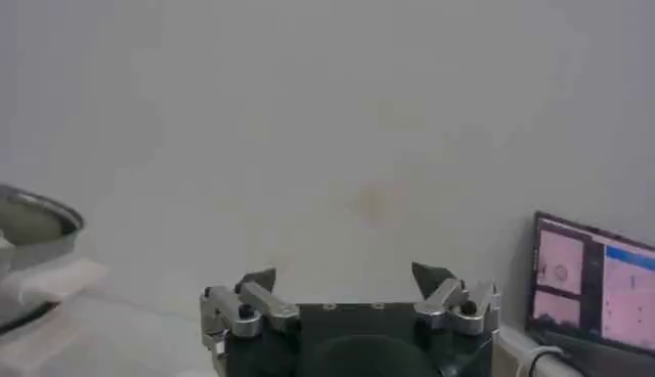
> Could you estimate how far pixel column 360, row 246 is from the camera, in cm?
69.8 centimeters
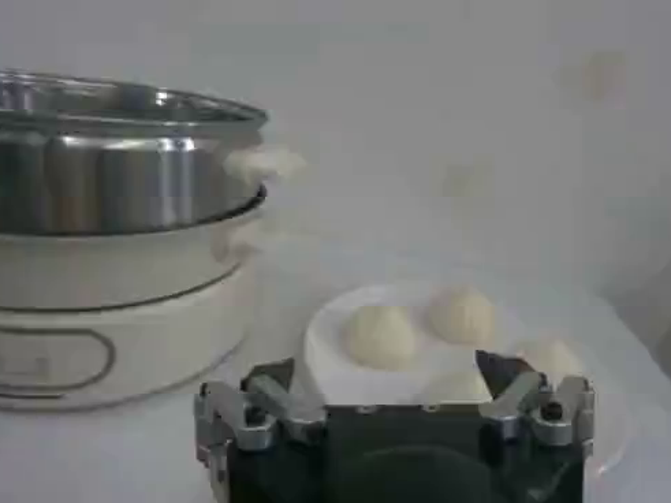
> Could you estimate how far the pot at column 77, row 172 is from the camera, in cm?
28.3 centimeters
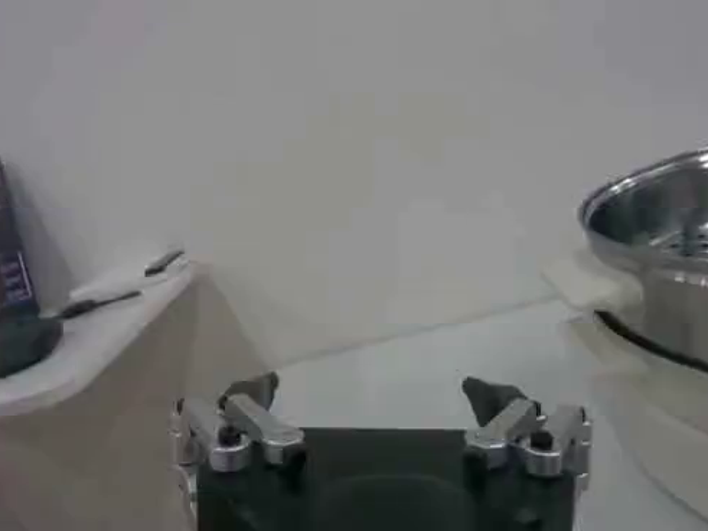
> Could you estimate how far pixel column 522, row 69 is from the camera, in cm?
63.8 centimeters
